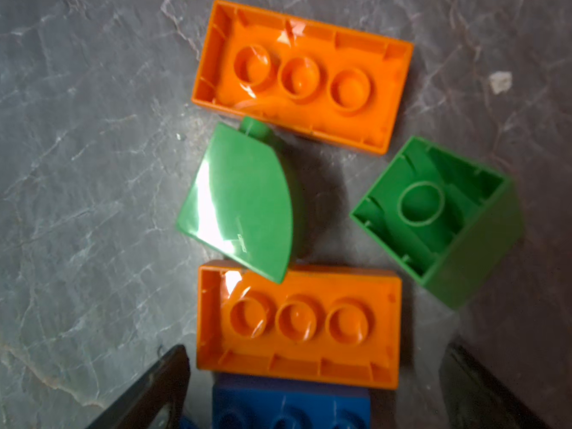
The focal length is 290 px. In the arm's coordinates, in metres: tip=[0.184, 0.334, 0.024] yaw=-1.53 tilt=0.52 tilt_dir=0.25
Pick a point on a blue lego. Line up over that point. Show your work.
Blue lego: pixel (287, 421)
Going straight down, the gripper lands at: (306, 364)
Offset right in the image: about -0.004 m
Offset up in the image: about -0.012 m
Image right, in the arm's axes = (cos(yaw), sin(yaw)) = (cos(-1.53), sin(-1.53)) = (0.041, -0.999)
Image up, in the arm's axes = (-sin(yaw), cos(yaw)) = (0.999, 0.041)
Move = offset right * image right + offset up * image up = -0.004 * (0.041, -0.999) + (-0.012) * (0.999, 0.041) = (-0.012, 0.004) m
Goal = tip + move = (0.184, 0.334) + (-0.012, 0.004) = (0.172, 0.338) m
Distance to move = sqrt((-0.012)^2 + 0.004^2) = 0.013 m
Lined up before the move (within 0.02 m)? 0.013 < 0.02, so yes
